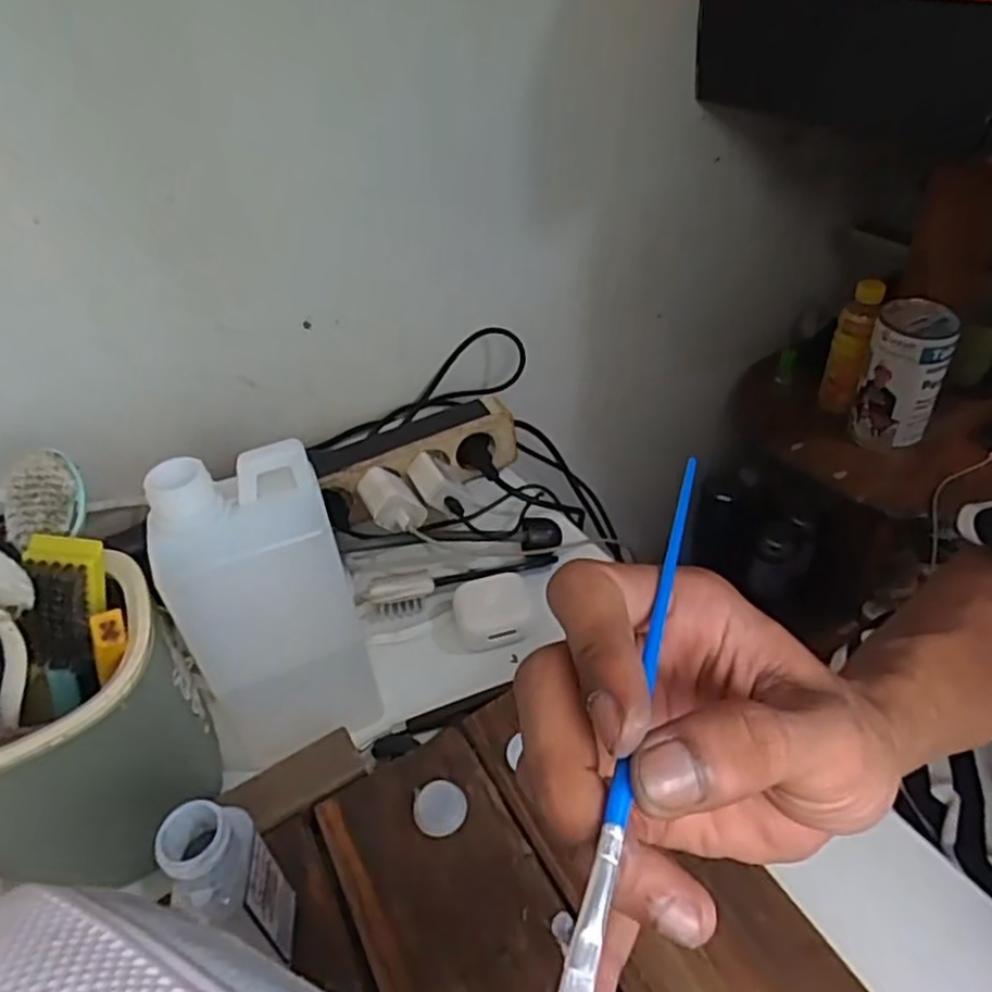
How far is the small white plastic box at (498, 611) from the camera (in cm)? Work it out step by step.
Endpoints: (454, 620), (533, 601)
Physical size ≈ 5.8 cm
Size in the image = sqrt((533 - 454)^2 + (620 - 601)^2) = 81 px
Focal length ≈ 730 px
Depth = focal length * physical size / size in the image = 730 * 5.8 / 81 = 52.3 cm
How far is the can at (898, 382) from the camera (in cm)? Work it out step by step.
Endpoints: (925, 299), (885, 449)
Physical size ≈ 18.6 cm
Size in the image = sqrt((925 - 885)^2 + (449 - 299)^2) = 155 px
Depth = focal length * physical size / size in the image = 730 * 18.6 / 155 = 87.6 cm
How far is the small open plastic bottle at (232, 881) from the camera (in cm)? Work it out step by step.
Endpoints: (154, 838), (295, 910)
Physical size ≈ 6.8 cm
Size in the image = sqrt((295 - 154)^2 + (910 - 838)^2) = 158 px
Depth = focal length * physical size / size in the image = 730 * 6.8 / 158 = 31.4 cm
